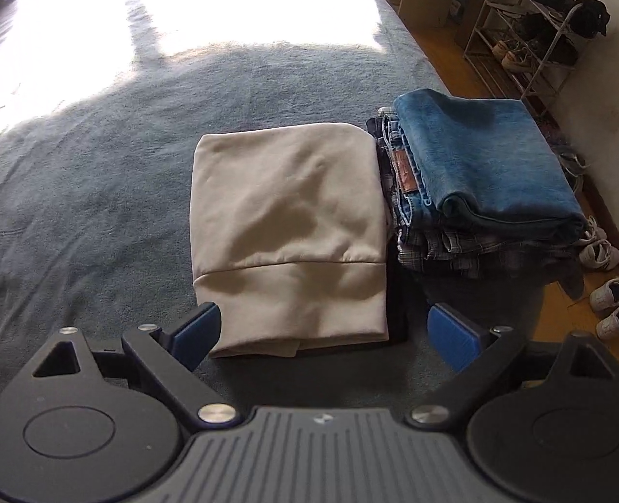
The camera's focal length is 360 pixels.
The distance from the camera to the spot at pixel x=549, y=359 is 7.6 cm.
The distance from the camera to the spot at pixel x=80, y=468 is 4.1 cm.
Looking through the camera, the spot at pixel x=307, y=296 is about 38.8 cm away.
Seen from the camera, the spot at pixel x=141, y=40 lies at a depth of 63.0 cm.
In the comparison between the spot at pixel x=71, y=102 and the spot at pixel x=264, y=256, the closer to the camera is the spot at pixel x=264, y=256.
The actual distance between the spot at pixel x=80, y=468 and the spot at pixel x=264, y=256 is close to 35.4 cm.
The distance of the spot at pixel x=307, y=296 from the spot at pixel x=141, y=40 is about 66.6 cm.
